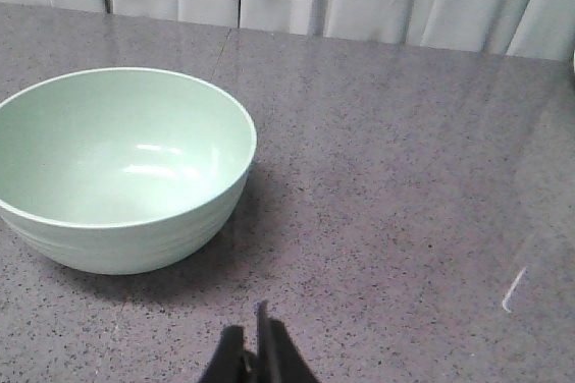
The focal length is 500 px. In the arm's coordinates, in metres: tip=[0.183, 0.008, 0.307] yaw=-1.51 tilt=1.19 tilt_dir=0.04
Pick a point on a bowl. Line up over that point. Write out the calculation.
Bowl: at (113, 166)
Spot straight below the gripper: below the picture
Error right in the picture ~ -0.117 m
Error up in the picture ~ 0.306 m
Picture right, in the arm's axes = (cos(yaw), sin(yaw)) = (cos(-1.51), sin(-1.51)) = (0.061, -0.998)
Picture up, in the arm's axes = (-sin(yaw), cos(yaw)) = (0.998, 0.061)
Move = error right * picture right + error up * picture up = -0.117 * (0.061, -0.998) + 0.306 * (0.998, 0.061) = (0.298, 0.135) m
Target = tip + move = (0.183, 0.008) + (0.298, 0.135) = (0.481, 0.143) m
Length of the move = sqrt(0.298**2 + 0.135**2) = 0.327 m
Lined up to begin with (within 0.02 m)? 0.327 >= 0.02, so no
